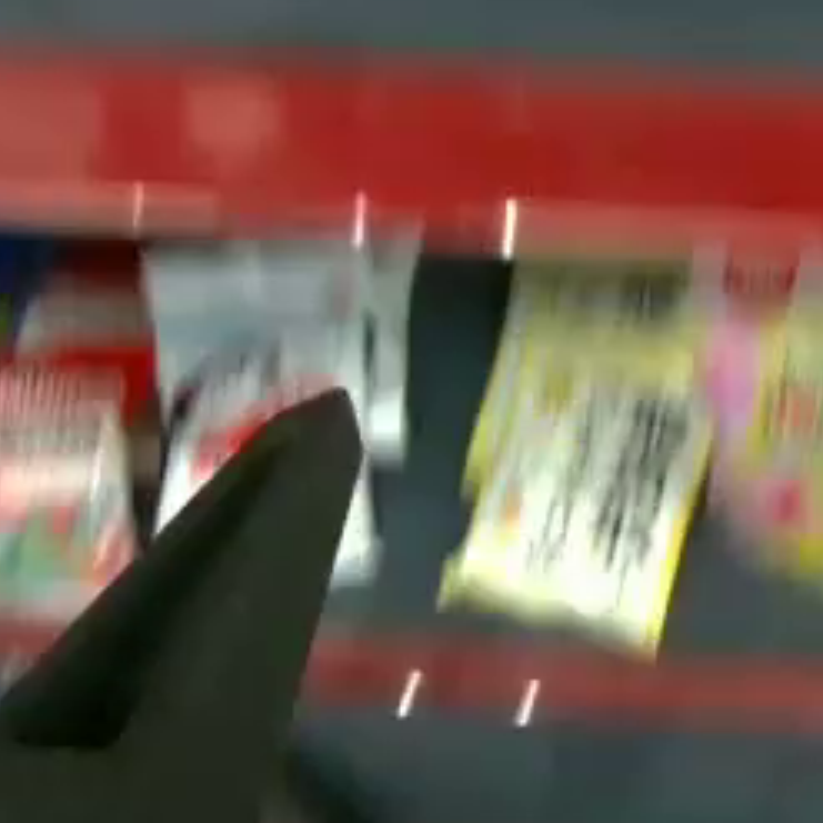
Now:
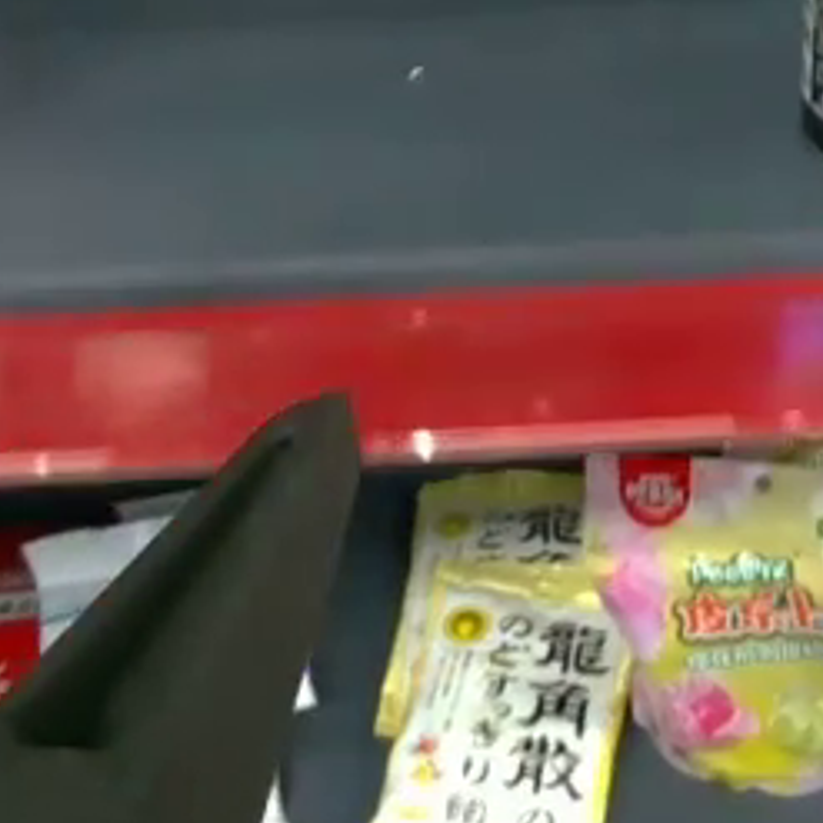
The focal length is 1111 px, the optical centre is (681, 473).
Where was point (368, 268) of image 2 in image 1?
[508, 49]
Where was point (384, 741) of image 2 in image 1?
[470, 490]
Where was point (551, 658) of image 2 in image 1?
[636, 428]
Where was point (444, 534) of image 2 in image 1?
[540, 302]
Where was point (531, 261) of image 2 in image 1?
[674, 59]
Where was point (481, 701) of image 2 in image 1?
[564, 464]
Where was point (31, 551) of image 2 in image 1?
[146, 270]
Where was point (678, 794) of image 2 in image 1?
[742, 574]
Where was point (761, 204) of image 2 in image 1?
out of view
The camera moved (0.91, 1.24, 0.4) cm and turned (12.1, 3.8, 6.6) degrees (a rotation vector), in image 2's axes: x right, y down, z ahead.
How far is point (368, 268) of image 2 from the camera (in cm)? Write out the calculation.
Same point in image 1: (508, 49)
Lens distortion: small
Corrected for the turn = (508, 49) rotated by (-12.1, -3.8, -6.6) degrees = (410, 322)
Parallax in y = 322 - 268 = 54 px
Pixels from centre = 322 - 473 = -151 px
Depth = (focal length * move down - pixels from centre * move ahead) / parallax = (1111 * 1.24 - (-151) * 0.4) / 54 = (1377.64 - (-60.4)) / 54 = 1438.04 / 54 = 26.6 cm
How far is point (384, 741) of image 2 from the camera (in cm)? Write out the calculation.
Same point in image 1: (470, 490)
Lens distortion: small
Corrected for the turn = (470, 490) rotated by (-12.1, -3.8, -6.6) degrees = (403, 761)
Parallax in y = 761 - 741 = 20 px
Pixels from centre = 761 - 473 = 288 px
Depth = (focal length * move down - pixels from centre * move ahead) / parallax = (1111 * 1.24 - 288 * 0.4) / 20 = (1377.64 - 115.2) / 20 = 1262.44 / 20 = 63.1 cm
